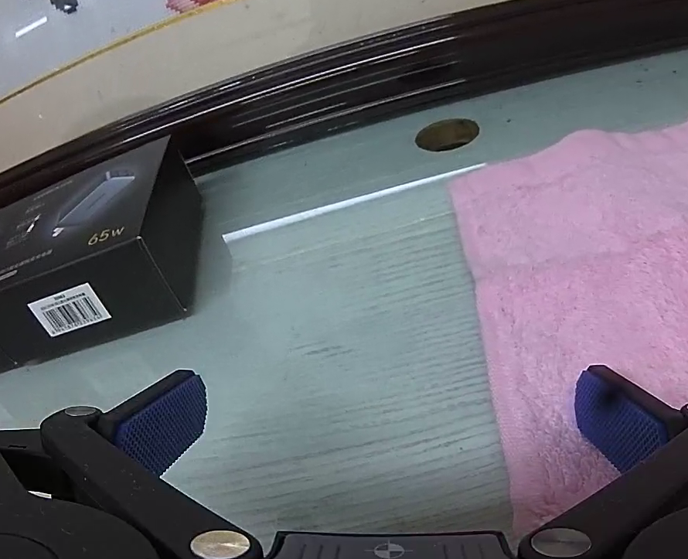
Question: Tell which is farther away: the spot at pixel column 396, row 126 or the spot at pixel column 572, row 249. Reply in plain English.
Answer: I'd go with the spot at pixel column 396, row 126.

Question: How far do you reckon the spot at pixel column 595, row 204 is from the spot at pixel column 396, row 126? Reply in plain English.
Answer: It comes to 0.159 m.

Question: So how far away from us is the spot at pixel column 595, row 204 in this picture? Reply in plain English.
Answer: About 0.193 m from the camera.

Question: Which has the larger distance to the camera, the spot at pixel column 479, row 109 or the spot at pixel column 562, row 455? Reply in plain English.
Answer: The spot at pixel column 479, row 109, by depth.

Question: Please tell me the depth of the spot at pixel column 339, row 316 as seen from the camera. Reply in plain English.
Answer: The camera is 0.224 m from the spot at pixel column 339, row 316.

Question: What depth would a depth sensor at the camera report for the spot at pixel column 563, row 206? Reply in plain English.
Answer: Estimated at 0.199 m.

Question: Straight-line distance, the spot at pixel column 562, row 455 to the spot at pixel column 339, row 316? Reply in plain English.
Answer: I get 0.105 m.

